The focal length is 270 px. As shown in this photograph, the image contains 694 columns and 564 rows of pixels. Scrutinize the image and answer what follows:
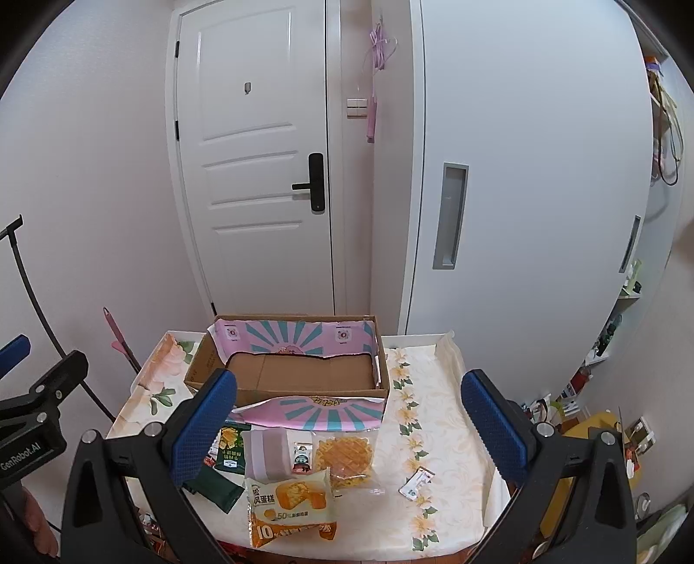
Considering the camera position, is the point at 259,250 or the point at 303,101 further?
the point at 259,250

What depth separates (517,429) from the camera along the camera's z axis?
2.52 inches

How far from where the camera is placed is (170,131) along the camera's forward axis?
907mm

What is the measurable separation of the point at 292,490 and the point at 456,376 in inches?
13.17

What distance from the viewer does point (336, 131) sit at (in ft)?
3.263

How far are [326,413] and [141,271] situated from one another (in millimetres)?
1061

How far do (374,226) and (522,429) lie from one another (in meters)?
1.057

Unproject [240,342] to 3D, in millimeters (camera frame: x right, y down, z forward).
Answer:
(-220, 93, 509)

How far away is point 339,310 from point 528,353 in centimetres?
104.5

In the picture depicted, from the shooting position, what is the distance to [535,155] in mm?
350

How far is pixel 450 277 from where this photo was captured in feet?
1.625

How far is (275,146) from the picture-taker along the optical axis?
1.027 meters

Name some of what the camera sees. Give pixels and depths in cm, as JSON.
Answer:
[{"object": "orange cake packet", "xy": [291, 503], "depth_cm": 24.7}, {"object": "waffle bag", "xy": [347, 460], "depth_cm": 32.5}, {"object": "small white sachet", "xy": [417, 480], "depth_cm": 30.8}, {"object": "white cabinet", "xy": [521, 217], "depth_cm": 42.2}, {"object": "grey pouch", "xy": [267, 454], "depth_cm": 32.1}, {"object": "green chip packet", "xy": [230, 447], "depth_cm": 34.2}]

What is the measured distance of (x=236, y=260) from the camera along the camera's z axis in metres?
1.333

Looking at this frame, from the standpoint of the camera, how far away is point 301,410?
0.363 m

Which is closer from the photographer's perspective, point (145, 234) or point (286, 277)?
point (145, 234)

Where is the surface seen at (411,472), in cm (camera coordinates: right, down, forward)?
(9.4, 26.0, 32.3)
